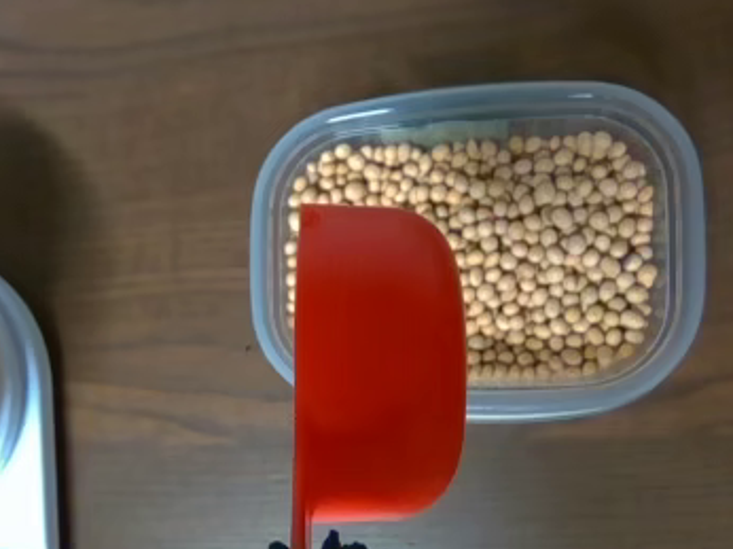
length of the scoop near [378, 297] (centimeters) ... 5
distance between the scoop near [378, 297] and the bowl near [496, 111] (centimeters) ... 18
